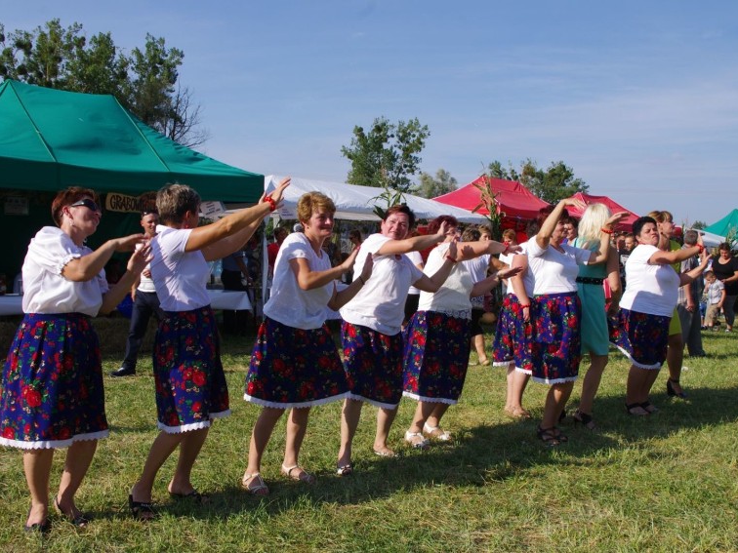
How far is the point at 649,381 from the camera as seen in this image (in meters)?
6.05

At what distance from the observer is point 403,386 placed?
477cm

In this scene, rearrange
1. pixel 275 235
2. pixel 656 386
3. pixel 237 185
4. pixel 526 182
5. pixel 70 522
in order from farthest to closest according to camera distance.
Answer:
pixel 526 182, pixel 275 235, pixel 237 185, pixel 656 386, pixel 70 522

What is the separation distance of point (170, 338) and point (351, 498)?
4.29ft

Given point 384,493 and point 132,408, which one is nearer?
point 384,493

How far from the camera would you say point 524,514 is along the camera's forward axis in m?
3.62

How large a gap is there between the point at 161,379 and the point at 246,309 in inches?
268

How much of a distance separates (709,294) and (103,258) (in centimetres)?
1397

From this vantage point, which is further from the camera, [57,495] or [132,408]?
[132,408]

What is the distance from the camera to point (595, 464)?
4474 millimetres

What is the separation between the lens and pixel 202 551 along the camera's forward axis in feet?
10.0

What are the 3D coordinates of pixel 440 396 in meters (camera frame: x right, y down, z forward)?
(0.48, 0.80, 4.76)

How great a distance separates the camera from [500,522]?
11.5ft

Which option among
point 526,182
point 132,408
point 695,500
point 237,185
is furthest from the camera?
point 526,182

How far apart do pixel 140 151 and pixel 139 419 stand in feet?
18.0

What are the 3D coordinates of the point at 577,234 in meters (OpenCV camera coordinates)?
(1.61, -0.32, 5.53)

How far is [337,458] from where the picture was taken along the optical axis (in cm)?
450

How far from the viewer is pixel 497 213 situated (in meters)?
13.1

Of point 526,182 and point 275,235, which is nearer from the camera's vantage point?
point 275,235

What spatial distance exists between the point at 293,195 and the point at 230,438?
731 centimetres

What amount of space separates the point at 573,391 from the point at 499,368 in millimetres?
1216

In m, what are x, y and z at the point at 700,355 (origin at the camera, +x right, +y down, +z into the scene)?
(4.39, 1.05, 9.51)

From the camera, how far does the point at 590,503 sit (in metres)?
3.80
